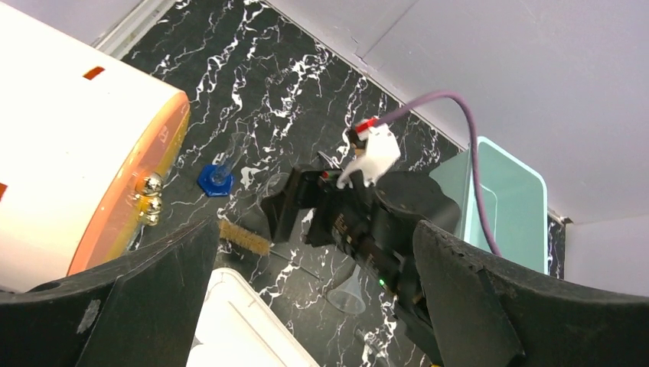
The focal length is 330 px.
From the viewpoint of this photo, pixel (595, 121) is 66.7 cm away.
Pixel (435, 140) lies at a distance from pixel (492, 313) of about 74.9 cm.
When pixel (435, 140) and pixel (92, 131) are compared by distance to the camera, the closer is pixel (92, 131).
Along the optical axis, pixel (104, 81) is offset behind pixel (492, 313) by 18.0 cm.
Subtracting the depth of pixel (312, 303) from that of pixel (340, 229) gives -18.8 cm.
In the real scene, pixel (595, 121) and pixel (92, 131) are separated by 85.0 cm, point to point.
